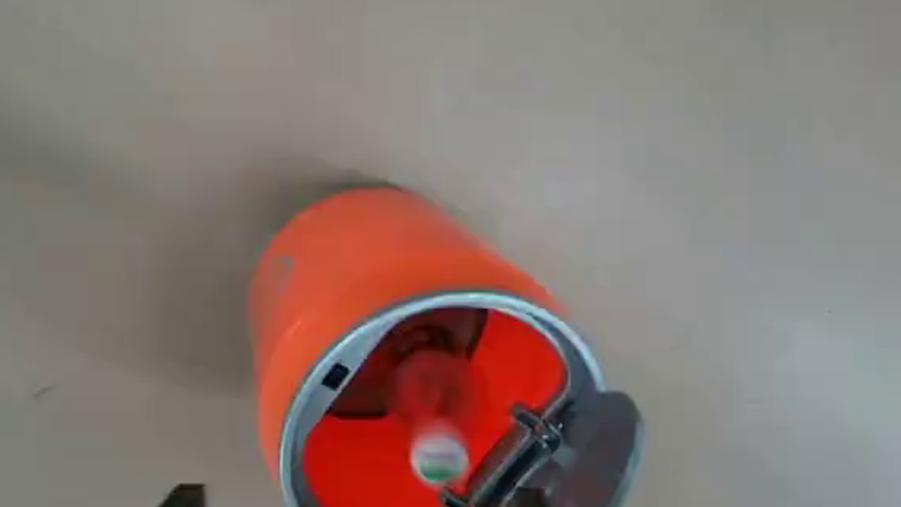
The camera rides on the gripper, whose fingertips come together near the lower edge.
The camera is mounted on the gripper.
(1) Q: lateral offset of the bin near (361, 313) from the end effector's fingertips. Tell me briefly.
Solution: Probably 0.3 inches left.
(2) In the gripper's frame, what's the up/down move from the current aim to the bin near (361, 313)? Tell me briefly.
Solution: 1.3 inches up.
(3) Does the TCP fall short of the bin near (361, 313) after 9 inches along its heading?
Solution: no
